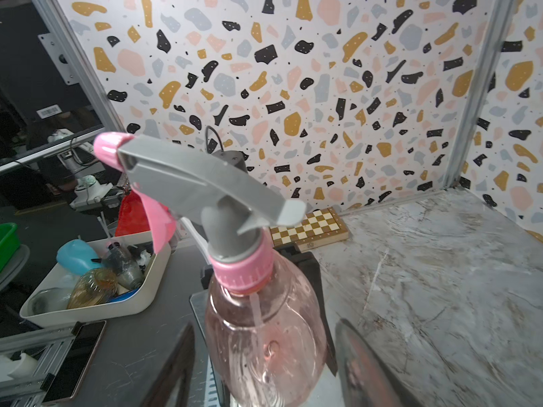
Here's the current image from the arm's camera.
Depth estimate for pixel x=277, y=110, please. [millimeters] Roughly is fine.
662 millimeters
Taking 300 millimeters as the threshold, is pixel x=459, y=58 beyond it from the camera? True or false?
true
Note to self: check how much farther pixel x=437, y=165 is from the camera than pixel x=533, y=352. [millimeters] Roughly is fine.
386 millimeters
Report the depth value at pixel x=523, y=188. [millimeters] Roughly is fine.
626 millimeters
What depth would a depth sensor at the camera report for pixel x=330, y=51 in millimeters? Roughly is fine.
602 millimeters
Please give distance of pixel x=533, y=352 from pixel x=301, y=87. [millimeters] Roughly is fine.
710 millimeters
